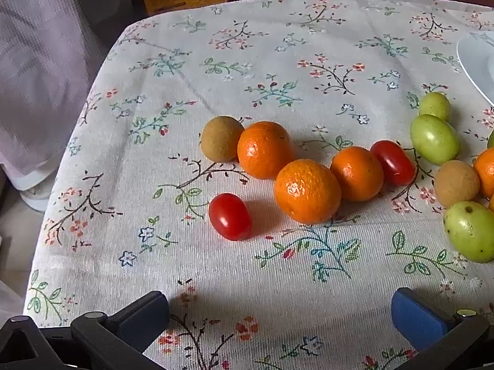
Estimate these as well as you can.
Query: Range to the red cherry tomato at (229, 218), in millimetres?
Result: 164 mm
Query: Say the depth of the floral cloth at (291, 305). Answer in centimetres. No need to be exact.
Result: 15 cm
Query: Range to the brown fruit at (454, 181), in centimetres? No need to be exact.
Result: 17 cm
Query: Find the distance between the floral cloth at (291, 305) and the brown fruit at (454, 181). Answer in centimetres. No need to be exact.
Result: 11 cm
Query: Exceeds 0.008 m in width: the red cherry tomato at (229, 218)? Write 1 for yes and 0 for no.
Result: 1
